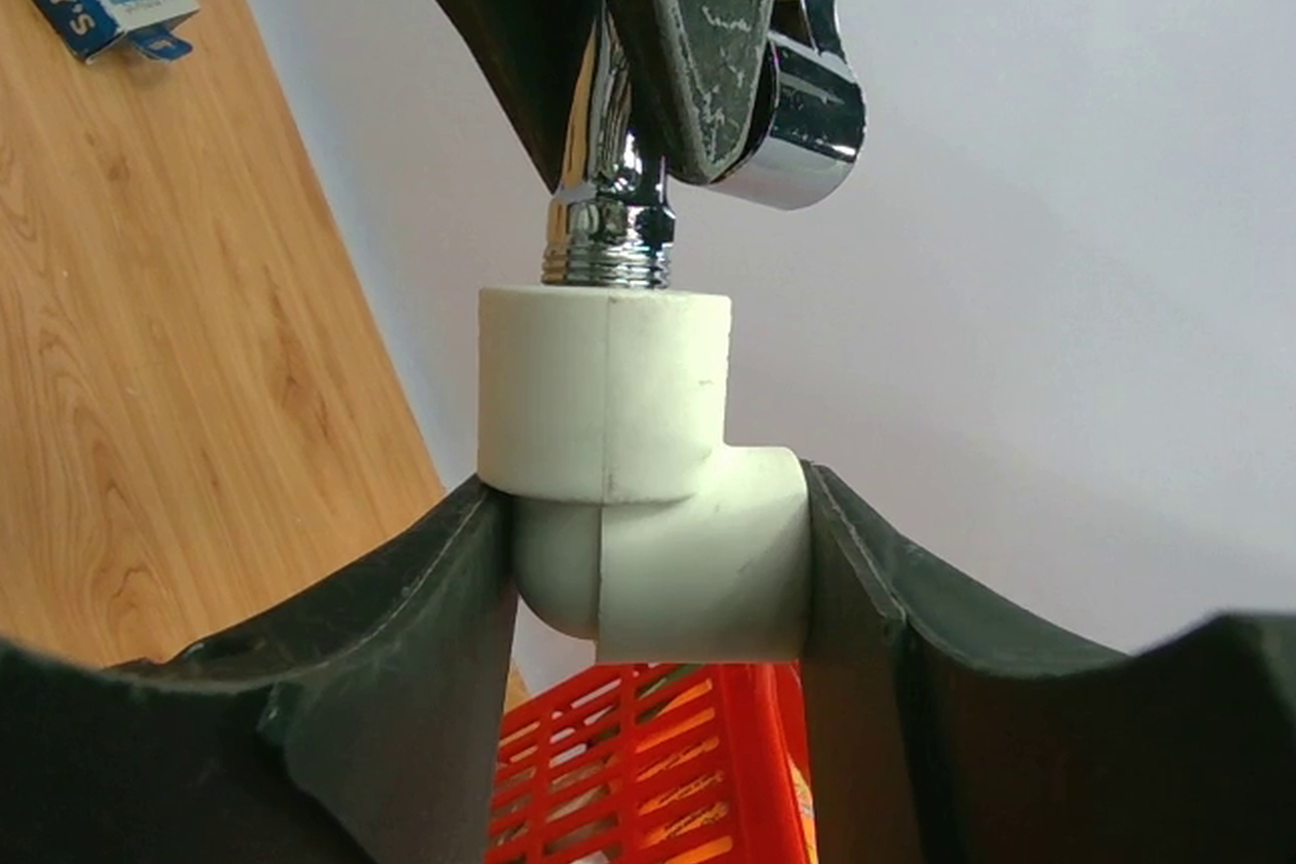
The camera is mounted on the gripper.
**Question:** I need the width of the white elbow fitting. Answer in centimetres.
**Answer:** 4.5cm.

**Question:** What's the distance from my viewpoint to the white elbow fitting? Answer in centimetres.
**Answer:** 11.5cm.

